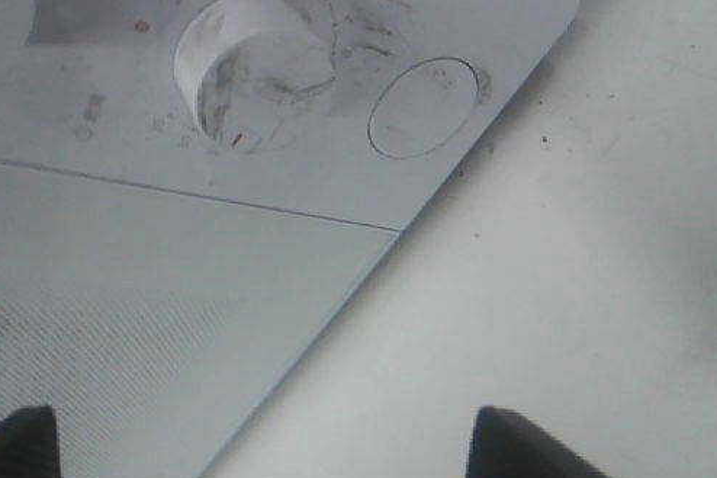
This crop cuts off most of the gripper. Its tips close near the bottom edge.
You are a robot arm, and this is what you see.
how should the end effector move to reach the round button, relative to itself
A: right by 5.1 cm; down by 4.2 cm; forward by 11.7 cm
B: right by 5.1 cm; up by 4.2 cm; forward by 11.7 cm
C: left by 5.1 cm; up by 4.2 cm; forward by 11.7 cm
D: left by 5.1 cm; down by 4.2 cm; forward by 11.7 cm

B

